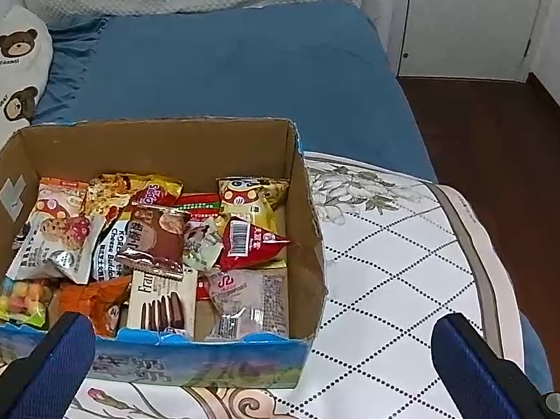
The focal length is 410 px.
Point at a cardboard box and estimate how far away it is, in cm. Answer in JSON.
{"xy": [197, 152], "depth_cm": 48.2}
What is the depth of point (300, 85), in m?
1.22
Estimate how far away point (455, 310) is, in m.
0.41
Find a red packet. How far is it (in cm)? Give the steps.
Location: (249, 246)
Edge pixels: (222, 241), (272, 259)
Apparent size = sqrt((272 - 222)**2 + (259 - 241)**2) = 53 px
Actual size ~ 5.4 cm
Distance from the camera = focal length * actual size / apparent size = 410 * 5.4 / 53 = 41.8 cm
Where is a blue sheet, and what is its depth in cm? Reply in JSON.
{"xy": [306, 62], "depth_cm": 129.2}
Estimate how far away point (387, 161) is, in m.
1.00
